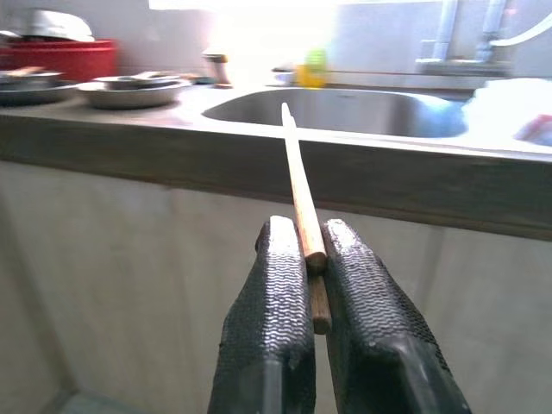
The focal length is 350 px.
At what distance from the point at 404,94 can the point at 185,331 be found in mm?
706

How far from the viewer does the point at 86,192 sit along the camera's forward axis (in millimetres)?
593

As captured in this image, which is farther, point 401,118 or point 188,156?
point 401,118

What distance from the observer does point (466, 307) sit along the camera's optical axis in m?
0.450

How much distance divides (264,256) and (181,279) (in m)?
0.575

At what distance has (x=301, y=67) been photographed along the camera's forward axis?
0.881 m

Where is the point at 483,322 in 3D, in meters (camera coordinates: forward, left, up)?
(0.452, -0.267, -0.154)

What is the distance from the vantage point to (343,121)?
0.897 m

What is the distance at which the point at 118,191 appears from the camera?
0.567m

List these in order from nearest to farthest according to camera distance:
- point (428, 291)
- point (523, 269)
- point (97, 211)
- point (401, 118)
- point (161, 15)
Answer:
point (523, 269) → point (428, 291) → point (97, 211) → point (401, 118) → point (161, 15)

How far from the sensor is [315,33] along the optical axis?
859 mm

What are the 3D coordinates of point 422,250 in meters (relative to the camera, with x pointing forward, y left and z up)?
(0.435, -0.181, -0.059)

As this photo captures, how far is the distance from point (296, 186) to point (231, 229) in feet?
1.340

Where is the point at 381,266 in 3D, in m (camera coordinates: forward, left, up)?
(0.075, -0.022, -0.014)

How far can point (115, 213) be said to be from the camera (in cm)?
59.3

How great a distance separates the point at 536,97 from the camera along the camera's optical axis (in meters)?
0.499

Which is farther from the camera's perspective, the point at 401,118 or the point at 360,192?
the point at 401,118

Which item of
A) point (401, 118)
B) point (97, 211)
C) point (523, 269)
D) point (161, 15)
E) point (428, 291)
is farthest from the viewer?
point (161, 15)

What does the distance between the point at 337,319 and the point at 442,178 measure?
0.357m

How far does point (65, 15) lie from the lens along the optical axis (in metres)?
0.900

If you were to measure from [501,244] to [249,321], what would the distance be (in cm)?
42.8

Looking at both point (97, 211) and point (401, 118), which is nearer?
point (97, 211)

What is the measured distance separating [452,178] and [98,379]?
97.1 centimetres
